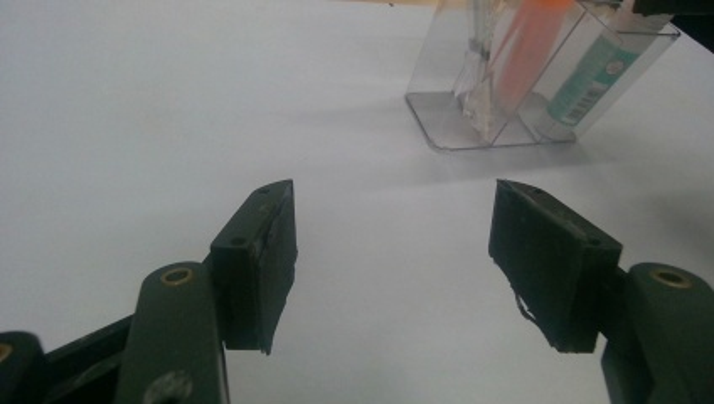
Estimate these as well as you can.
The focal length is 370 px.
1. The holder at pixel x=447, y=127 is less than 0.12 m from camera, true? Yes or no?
no
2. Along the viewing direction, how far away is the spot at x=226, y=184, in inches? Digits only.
7.4
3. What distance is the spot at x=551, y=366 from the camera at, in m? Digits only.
0.163
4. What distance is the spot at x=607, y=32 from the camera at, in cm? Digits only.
18.5
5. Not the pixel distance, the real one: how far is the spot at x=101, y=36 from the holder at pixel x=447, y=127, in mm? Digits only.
236
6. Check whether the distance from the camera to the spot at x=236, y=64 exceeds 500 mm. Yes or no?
no
